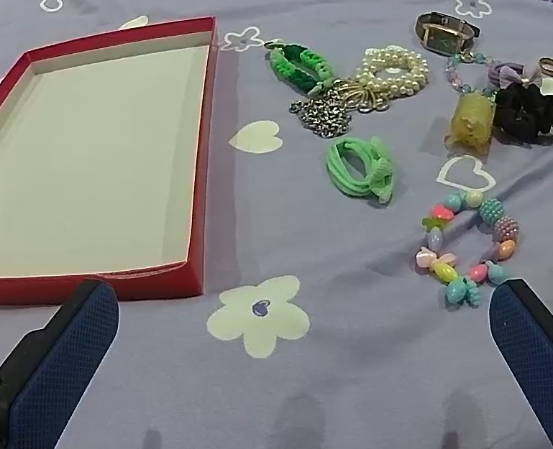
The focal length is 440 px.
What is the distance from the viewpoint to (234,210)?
257 mm

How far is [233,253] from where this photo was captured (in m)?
0.23

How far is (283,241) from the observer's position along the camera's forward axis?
23.6cm

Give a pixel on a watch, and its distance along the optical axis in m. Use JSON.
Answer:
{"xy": [444, 36], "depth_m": 0.350}

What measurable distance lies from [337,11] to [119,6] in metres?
0.26

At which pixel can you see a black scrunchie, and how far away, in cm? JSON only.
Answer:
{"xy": [549, 114], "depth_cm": 26.6}

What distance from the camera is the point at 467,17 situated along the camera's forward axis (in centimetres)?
39.0

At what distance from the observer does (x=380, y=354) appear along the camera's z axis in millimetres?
177

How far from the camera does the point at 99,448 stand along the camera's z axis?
157 millimetres

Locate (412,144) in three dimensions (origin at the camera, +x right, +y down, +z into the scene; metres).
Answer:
(0.090, -0.052, 0.283)

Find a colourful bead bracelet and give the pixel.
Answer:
(469, 248)

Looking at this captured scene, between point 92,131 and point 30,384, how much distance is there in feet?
0.97

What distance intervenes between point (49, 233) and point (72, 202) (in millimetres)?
28

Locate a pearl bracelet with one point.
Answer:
(392,67)

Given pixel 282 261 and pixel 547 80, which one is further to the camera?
pixel 547 80

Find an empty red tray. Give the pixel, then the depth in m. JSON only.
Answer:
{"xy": [202, 144], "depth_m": 0.269}

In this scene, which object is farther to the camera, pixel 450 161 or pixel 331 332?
pixel 450 161

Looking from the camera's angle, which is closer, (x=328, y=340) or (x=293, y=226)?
(x=328, y=340)

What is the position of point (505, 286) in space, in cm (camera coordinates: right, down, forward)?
(5.8, 1.7, 10.2)

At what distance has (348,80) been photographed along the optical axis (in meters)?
0.34

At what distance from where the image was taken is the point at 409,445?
15.0 cm

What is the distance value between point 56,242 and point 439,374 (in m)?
0.23
